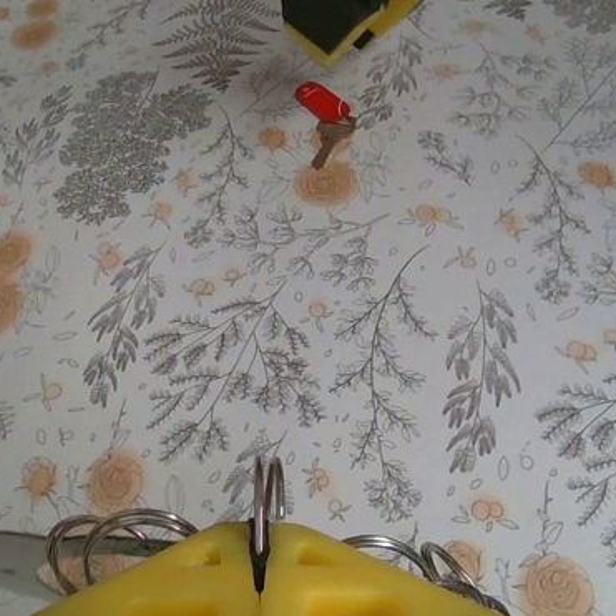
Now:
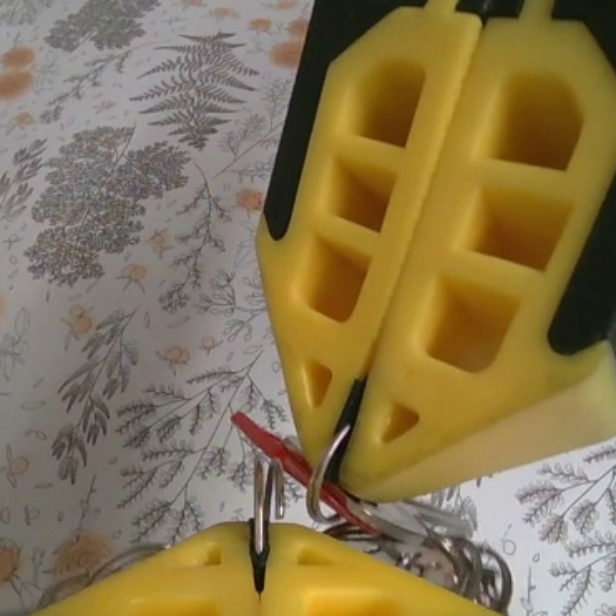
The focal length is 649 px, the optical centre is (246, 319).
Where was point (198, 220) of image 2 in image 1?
[221, 158]
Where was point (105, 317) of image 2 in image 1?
[132, 253]
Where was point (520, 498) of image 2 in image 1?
[539, 417]
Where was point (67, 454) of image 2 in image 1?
[98, 380]
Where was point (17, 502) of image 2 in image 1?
[52, 424]
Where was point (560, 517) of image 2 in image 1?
[578, 434]
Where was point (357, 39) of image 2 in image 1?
moved
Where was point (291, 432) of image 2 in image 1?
[313, 358]
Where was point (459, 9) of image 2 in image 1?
moved
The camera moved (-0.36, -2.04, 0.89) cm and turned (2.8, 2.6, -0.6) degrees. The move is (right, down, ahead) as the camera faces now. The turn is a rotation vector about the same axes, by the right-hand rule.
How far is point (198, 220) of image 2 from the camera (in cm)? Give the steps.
In image 1: (221, 158)
Lens distortion: small
With the camera's turn undone = (221, 158) rotated by (-2.8, -2.6, 0.6) degrees = (193, 191)
Disparity in y = 191 - 220 = -29 px
Pixels from centre = 191 - 319 = -128 px
Depth = (focal length × move down - pixels from centre × move ahead) / disparity = (649 × (-2.04) - (-128) × 0.89) / (-29) = (-1323.96 - (-113.92)) / (-29) = -1210.04 / (-29) = 41.7 cm
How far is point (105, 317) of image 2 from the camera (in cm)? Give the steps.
In image 1: (132, 253)
Lens distortion: small
With the camera's turn undone = (132, 253) rotated by (-2.8, -2.6, 0.6) degrees = (102, 283)
Disparity in y = 283 - 317 = -34 px
Pixels from centre = 283 - 319 = -36 px
Depth = (focal length × move down - pixels from centre × move ahead) / disparity = (649 × (-2.04) - (-36) × 0.89) / (-34) = (-1323.96 - (-32.04)) / (-34) = -1291.92 / (-34) = 38.0 cm
